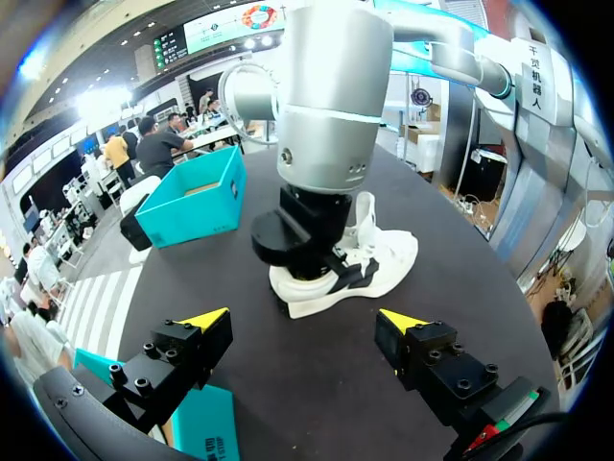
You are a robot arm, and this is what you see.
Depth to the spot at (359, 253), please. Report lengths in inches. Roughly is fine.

12 in

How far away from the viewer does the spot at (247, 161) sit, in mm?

933 mm

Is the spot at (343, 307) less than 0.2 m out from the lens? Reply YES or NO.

NO

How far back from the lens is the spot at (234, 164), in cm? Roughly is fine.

62 cm

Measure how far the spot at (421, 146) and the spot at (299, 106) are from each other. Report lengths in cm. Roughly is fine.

210 cm

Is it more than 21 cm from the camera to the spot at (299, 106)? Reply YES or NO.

NO

